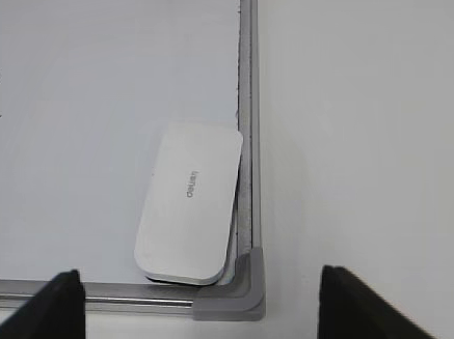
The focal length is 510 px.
Only counting the approach direction, the eraser at pixel (188, 202) is forward of the fingertip plane by 23 centimeters.
